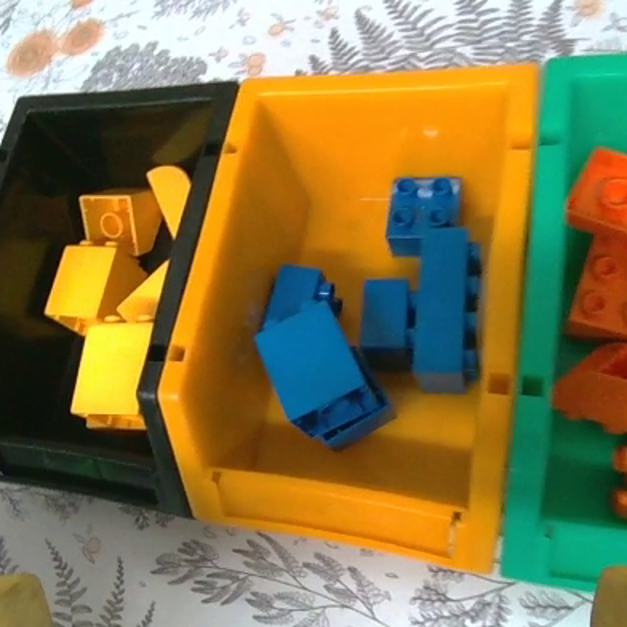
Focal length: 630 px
**If the blue lego at (x=424, y=202) were nudged toward the picture's centre line, which way would it travel, right or left?**
left

**Which half of the photo, left or right, would you crop off to get rid of the blue lego at (x=424, y=202)?**
right

